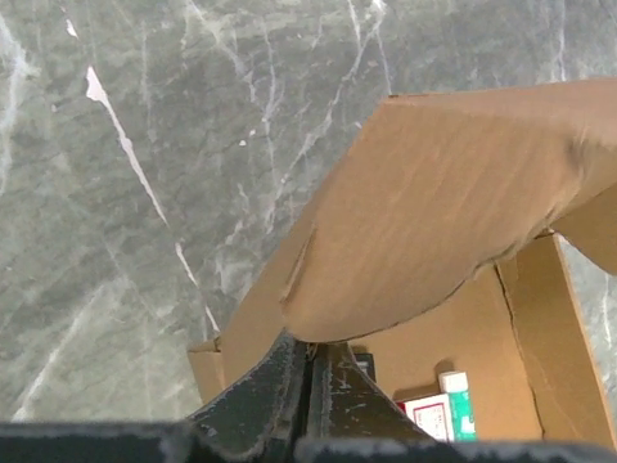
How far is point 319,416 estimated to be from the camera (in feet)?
0.27

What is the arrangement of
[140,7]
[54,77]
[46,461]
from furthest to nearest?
[140,7] > [54,77] > [46,461]

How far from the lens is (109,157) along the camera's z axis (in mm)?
330

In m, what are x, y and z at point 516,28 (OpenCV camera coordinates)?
(0.196, -0.190, 0.520)

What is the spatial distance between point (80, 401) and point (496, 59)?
431mm

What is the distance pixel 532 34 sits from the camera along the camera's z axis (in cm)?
53.0

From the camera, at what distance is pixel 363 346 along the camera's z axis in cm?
37.2

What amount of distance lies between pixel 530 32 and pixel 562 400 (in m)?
0.34

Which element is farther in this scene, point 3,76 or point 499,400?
point 499,400

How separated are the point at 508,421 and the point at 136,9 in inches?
15.35

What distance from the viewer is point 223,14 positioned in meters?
0.38

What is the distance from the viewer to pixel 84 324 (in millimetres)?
304

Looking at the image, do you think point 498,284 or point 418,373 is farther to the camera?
point 498,284

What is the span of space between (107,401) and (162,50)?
213mm

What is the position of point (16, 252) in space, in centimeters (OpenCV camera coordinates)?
(-15.3, 1.1, 29.8)

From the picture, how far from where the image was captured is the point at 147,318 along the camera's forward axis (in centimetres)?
31.9

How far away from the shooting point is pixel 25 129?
31.3 cm

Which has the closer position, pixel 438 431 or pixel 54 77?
pixel 54 77

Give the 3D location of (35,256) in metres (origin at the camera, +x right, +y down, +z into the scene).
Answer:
(-0.144, 0.014, 0.301)

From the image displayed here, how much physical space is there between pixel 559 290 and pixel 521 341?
61mm

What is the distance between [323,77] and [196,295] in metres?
0.18

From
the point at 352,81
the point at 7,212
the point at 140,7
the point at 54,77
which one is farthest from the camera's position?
the point at 352,81

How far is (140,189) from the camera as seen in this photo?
1.094ft
